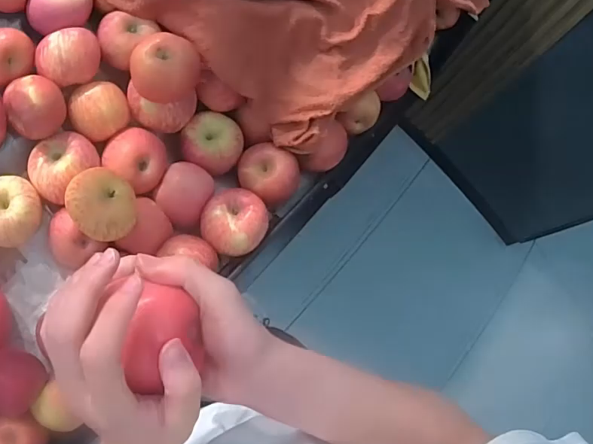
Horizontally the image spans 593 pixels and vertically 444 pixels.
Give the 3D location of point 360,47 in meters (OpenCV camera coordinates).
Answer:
(0.089, -0.214, 0.547)

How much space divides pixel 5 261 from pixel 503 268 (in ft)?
5.491

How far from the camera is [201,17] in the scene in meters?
0.472

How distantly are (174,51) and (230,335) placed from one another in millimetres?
315

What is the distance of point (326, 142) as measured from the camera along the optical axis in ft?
1.848

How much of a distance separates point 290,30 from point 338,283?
105.9 centimetres

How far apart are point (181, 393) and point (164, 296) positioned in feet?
0.197

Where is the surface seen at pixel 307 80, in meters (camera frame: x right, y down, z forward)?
(0.019, -0.166, 0.534)

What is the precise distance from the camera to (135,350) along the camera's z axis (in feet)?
0.808

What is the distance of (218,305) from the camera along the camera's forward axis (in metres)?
0.279

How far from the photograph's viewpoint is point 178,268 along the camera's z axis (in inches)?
10.72

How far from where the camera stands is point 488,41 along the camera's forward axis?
115.6 cm

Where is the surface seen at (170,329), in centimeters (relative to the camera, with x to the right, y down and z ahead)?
(-7.3, 6.3, 25.8)

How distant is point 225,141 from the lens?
21.73 inches

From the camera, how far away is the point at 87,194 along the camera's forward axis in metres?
0.421

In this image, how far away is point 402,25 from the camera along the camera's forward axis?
0.558 m
